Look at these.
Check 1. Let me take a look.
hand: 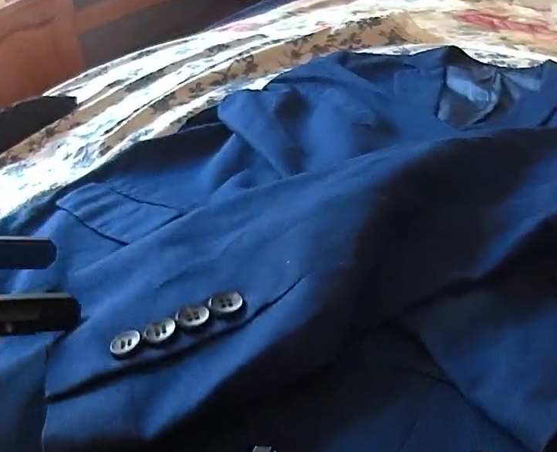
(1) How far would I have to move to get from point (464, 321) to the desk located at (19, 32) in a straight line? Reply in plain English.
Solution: It comes to 1385 millimeters.
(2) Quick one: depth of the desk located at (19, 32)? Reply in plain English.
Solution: Approximately 1123 millimeters.
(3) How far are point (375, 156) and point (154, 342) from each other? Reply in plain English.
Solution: Roughly 165 millimeters.
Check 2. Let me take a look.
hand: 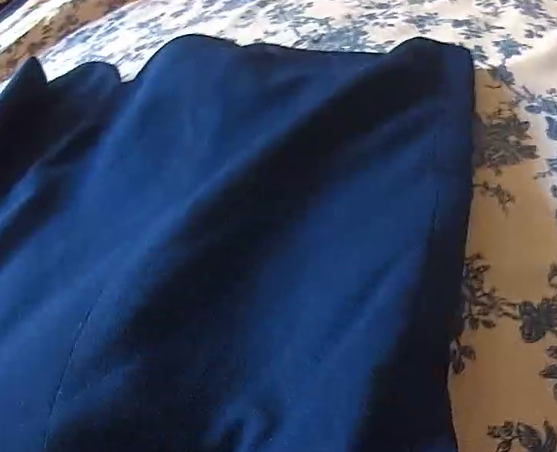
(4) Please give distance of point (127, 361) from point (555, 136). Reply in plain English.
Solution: Roughly 242 millimeters in a straight line.
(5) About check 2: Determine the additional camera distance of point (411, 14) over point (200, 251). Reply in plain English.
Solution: 233 millimeters farther.
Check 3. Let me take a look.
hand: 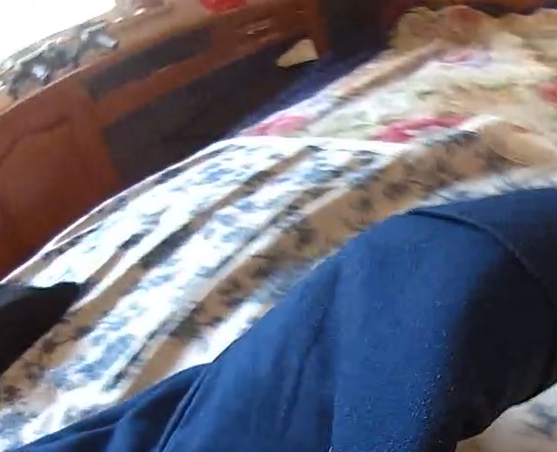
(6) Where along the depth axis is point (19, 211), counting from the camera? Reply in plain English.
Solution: It's 1046 millimeters away.
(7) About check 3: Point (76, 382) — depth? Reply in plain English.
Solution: Looks like 390 millimeters.
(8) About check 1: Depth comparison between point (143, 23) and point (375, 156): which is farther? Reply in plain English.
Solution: Point (143, 23), by depth.
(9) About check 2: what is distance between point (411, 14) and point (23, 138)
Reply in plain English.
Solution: Estimated: 328 millimeters.
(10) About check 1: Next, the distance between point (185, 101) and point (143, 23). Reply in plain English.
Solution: The distance is about 1142 millimeters.
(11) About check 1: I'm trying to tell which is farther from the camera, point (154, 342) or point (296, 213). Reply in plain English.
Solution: Point (296, 213), by depth.
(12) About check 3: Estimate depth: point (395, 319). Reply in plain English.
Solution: Estimated at 104 millimeters.
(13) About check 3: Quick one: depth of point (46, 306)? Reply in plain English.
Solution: It's 471 millimeters away.
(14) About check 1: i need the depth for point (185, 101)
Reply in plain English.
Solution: It's 588 millimeters away.
